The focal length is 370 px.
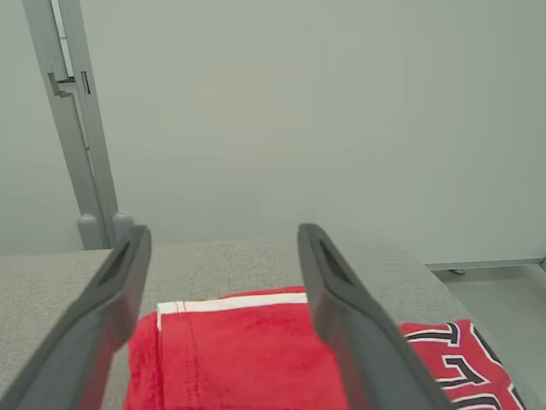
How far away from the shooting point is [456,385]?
0.770 ft

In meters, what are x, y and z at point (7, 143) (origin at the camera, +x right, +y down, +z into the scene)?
(-0.434, -0.102, 0.547)

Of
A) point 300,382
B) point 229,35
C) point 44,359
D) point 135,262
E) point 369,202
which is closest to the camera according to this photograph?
point 44,359

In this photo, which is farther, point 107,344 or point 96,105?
point 96,105

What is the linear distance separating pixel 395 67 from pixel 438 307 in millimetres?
404

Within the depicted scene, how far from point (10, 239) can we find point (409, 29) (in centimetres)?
76.2

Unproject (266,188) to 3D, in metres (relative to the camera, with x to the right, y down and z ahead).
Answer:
(-0.013, -0.031, 0.673)

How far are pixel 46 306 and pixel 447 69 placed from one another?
636mm

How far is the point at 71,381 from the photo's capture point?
62 millimetres

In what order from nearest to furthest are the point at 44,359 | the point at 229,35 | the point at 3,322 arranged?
1. the point at 44,359
2. the point at 3,322
3. the point at 229,35

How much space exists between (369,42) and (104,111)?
421 millimetres

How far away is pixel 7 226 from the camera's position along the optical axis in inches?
24.11

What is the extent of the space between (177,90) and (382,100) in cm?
32.7

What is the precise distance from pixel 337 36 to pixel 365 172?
0.236m

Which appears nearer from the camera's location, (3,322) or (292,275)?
(3,322)

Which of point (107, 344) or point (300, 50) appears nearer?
point (107, 344)

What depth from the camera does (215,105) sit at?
58.7cm

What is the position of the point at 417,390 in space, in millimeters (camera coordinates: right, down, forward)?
(24, 31, 66)

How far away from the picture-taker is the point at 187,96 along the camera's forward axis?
573 millimetres

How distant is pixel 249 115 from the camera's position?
0.605 metres

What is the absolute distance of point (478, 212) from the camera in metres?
0.773

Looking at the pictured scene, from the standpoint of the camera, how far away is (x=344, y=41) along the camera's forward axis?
0.571m

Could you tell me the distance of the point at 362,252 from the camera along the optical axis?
399mm
